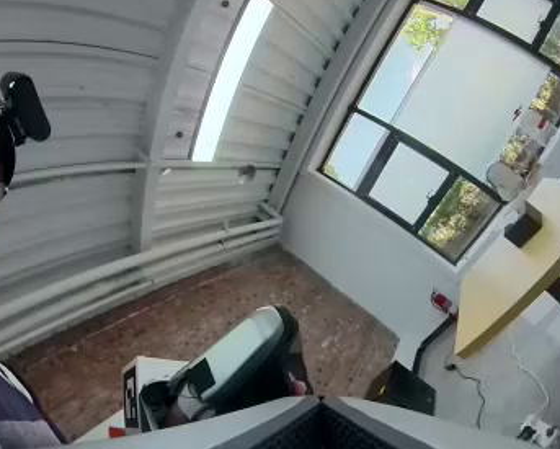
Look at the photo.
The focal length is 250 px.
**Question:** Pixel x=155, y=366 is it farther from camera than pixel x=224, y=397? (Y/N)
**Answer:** Y

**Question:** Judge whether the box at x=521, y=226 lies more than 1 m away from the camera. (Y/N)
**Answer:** N

